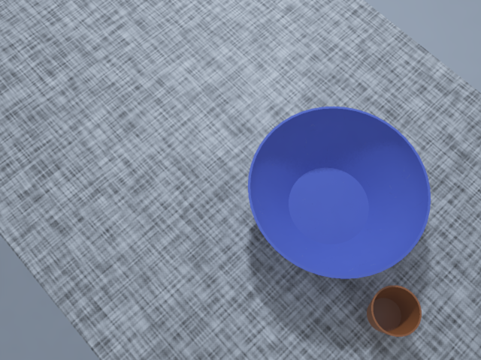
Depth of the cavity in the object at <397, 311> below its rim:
39mm
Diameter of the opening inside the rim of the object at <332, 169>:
174mm
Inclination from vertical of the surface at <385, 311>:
90 degrees
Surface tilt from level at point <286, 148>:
53 degrees
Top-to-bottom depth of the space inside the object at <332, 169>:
59mm
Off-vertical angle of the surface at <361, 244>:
44 degrees
